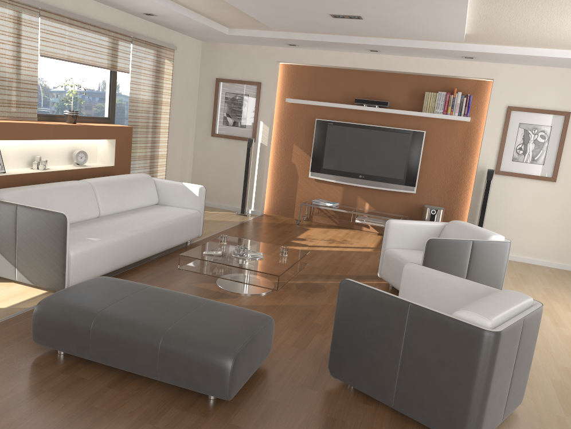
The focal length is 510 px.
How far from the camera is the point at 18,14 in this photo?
4532mm

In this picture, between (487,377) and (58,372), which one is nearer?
(487,377)

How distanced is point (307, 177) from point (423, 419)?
5.44 metres

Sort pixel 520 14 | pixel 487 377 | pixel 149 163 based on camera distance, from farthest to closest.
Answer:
pixel 149 163 > pixel 520 14 > pixel 487 377

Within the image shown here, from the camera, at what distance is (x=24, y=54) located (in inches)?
184

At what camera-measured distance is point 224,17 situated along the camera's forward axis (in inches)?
236

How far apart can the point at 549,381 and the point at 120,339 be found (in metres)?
2.78

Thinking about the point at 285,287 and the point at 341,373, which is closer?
the point at 341,373

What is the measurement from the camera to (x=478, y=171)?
22.3 feet

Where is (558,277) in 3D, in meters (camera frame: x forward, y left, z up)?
(6.21, -3.34, -0.76)

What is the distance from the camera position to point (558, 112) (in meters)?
6.39

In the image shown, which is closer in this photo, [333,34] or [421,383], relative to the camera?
[421,383]

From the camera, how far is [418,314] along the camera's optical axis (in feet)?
8.58

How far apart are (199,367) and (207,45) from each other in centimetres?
617

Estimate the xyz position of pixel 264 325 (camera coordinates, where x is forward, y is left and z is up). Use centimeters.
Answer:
(299, 12, -65)

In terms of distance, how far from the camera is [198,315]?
2947 mm

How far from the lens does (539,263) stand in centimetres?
671

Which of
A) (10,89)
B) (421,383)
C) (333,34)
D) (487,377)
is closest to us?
(487,377)

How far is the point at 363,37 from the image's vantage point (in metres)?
6.24

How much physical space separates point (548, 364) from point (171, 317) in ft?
8.91

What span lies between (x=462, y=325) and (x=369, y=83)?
544cm

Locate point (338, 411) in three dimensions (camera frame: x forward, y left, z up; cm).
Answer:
(277, -29, -107)

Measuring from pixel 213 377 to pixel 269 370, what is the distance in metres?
0.60
